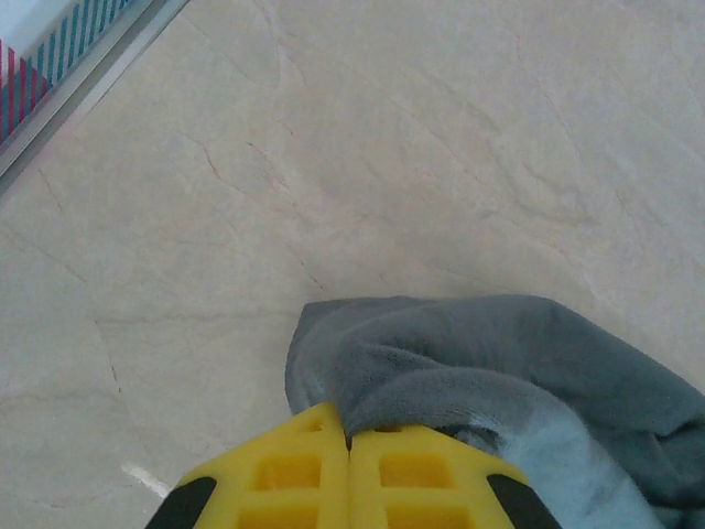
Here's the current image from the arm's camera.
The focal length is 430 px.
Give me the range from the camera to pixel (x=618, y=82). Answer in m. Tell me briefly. It's 0.326 m away.
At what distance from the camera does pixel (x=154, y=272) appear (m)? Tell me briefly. About 0.280 m.
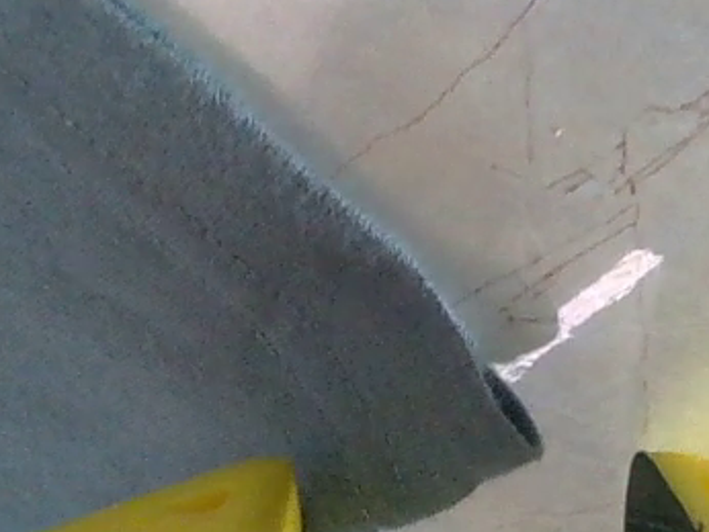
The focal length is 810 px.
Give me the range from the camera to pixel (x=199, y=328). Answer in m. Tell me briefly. It's 0.094 m away.
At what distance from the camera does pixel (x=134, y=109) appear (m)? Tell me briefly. About 0.081 m.
